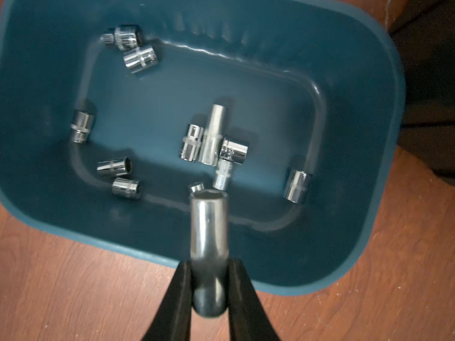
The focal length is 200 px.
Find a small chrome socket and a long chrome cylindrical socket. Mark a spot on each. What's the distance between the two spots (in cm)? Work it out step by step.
Small chrome socket: pixel (117, 167), depth ≈ 17.5 cm
Long chrome cylindrical socket: pixel (209, 202), depth ≈ 8.1 cm
Offset in the image plane ≈ 8.2 cm
Depth offset = 17.5 - 8.1 = 9.4 cm
Distance = √(offset in the image plane² + depth offset²) = √(8.2² + 9.4²) = 12.5 cm
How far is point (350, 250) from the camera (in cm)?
12.1
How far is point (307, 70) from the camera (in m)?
0.169
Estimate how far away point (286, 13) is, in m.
0.124
